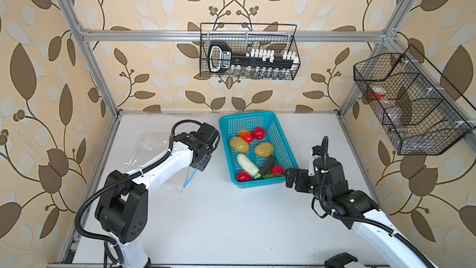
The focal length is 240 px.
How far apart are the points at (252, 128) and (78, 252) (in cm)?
83.7
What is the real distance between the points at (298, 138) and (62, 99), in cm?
98.4
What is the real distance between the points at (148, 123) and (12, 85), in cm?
60.0
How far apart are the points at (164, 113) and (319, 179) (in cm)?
84.0
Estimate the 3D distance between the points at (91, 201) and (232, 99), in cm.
88.6
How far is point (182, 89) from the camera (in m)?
1.157
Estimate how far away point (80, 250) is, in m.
0.823
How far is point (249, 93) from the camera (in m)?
1.172
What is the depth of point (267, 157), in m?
1.030
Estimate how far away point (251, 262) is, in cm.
78.8
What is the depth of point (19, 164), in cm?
65.8
